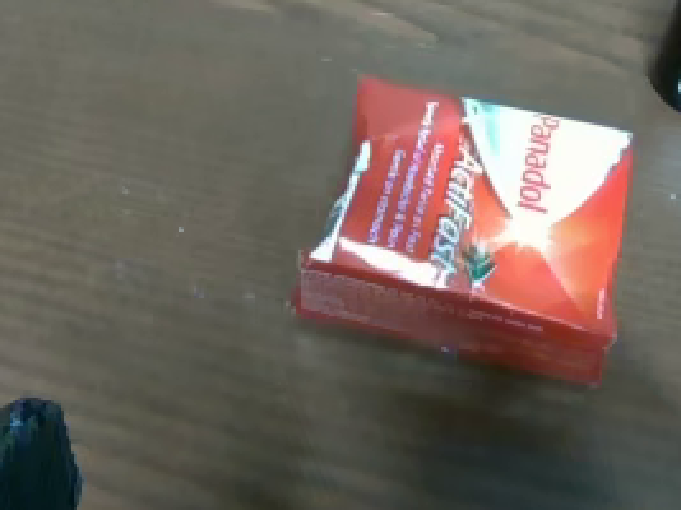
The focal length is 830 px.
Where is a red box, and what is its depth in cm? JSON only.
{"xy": [465, 258], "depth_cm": 21.7}
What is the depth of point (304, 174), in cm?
26.8
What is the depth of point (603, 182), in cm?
23.7
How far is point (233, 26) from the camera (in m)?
0.309
